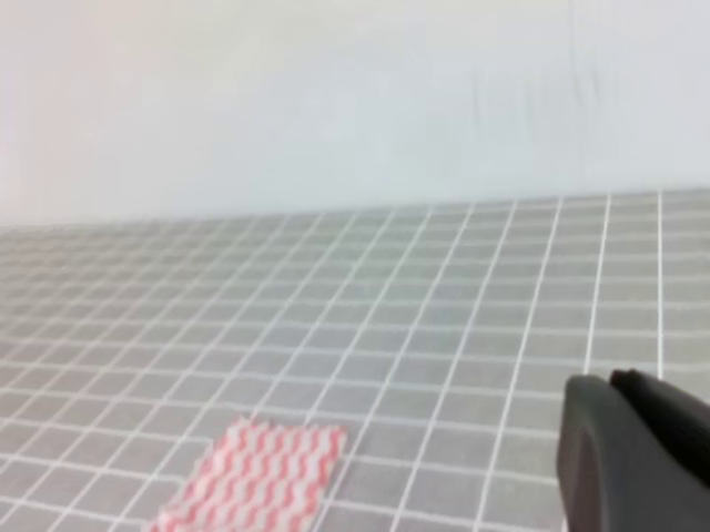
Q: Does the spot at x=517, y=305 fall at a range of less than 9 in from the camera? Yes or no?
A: no
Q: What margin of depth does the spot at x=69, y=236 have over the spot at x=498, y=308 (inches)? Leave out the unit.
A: 15.9
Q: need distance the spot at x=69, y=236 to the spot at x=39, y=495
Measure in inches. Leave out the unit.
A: 21.7
